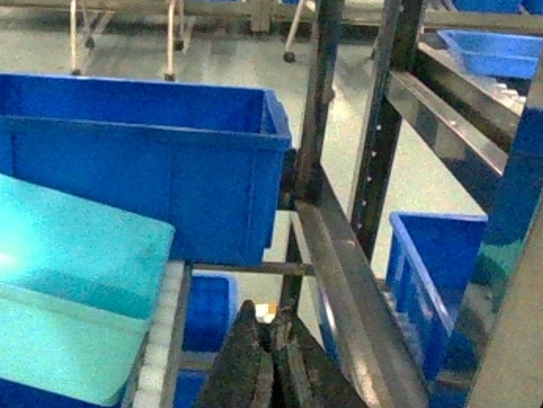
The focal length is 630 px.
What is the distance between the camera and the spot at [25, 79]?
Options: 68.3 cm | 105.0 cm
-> 105.0 cm
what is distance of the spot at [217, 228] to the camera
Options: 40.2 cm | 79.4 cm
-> 79.4 cm
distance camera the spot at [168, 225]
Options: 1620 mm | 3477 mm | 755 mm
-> 755 mm
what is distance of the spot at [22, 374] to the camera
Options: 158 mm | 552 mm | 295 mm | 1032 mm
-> 552 mm
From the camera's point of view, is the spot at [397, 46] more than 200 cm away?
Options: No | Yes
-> No
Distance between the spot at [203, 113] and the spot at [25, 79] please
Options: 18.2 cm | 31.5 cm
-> 31.5 cm
